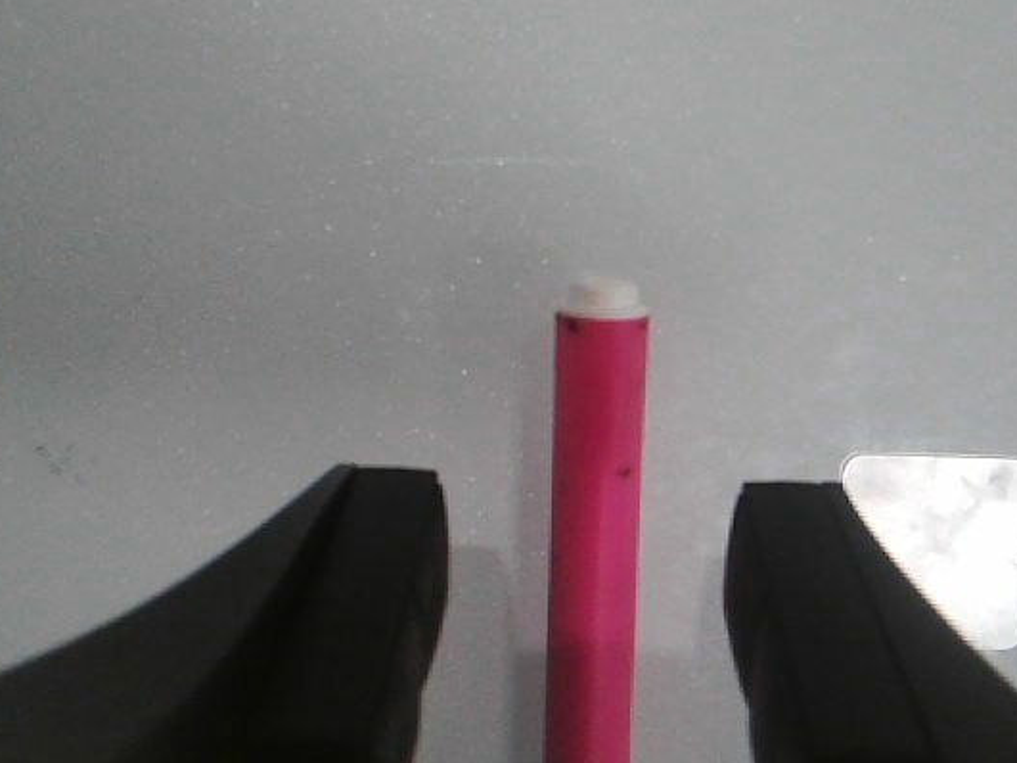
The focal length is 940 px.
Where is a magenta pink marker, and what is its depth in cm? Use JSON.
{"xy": [602, 321], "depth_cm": 15.2}
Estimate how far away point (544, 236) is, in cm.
16.4
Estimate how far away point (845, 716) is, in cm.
7.6
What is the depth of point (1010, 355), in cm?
17.0
